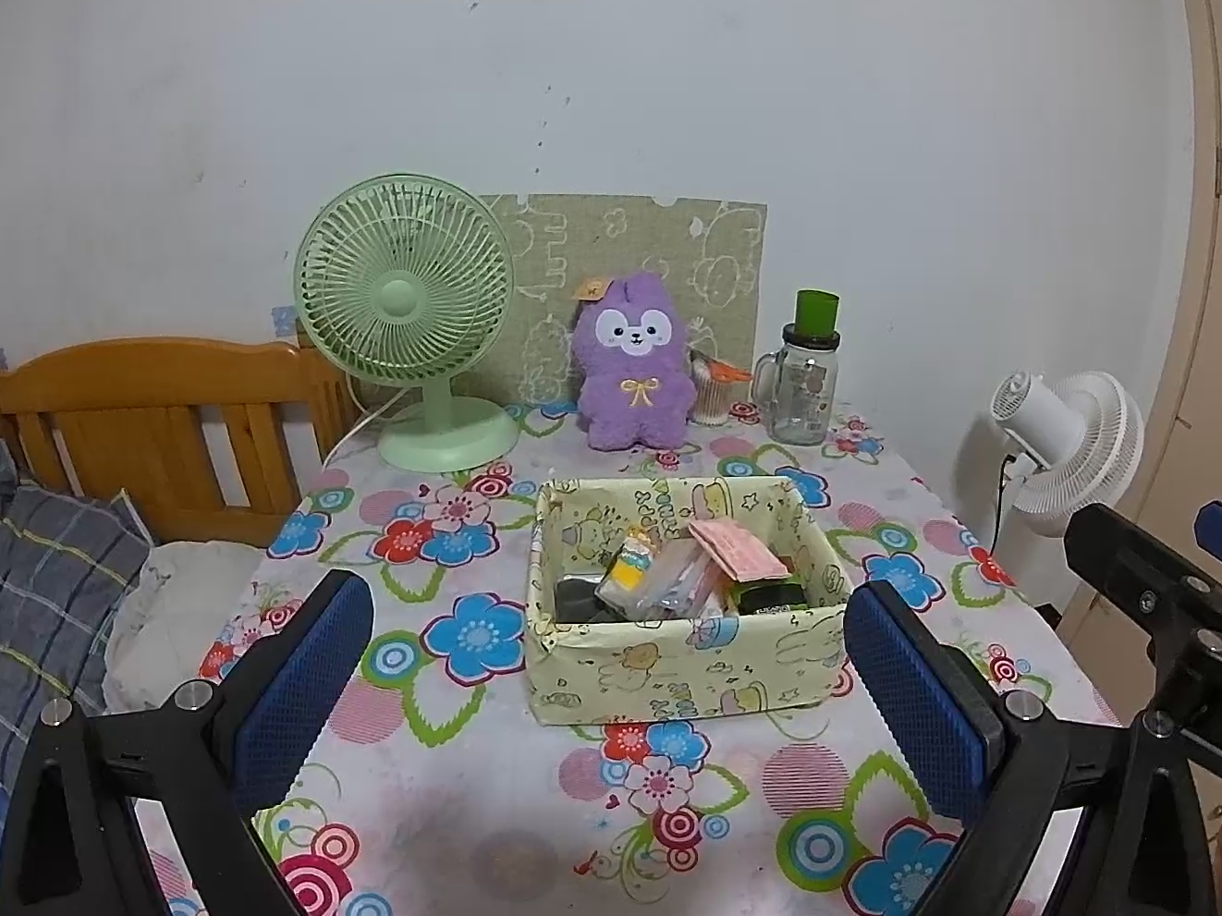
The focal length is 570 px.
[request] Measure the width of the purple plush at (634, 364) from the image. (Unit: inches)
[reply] ~5.3in.
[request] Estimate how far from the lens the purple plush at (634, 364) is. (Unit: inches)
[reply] ~25.7in.
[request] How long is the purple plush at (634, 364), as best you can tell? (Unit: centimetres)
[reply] ~21.3cm.
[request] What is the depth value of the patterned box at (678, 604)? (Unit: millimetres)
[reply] ~326mm.
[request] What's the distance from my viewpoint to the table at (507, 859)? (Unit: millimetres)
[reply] ~238mm.
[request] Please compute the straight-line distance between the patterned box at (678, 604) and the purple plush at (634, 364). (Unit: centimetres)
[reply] ~37.0cm.
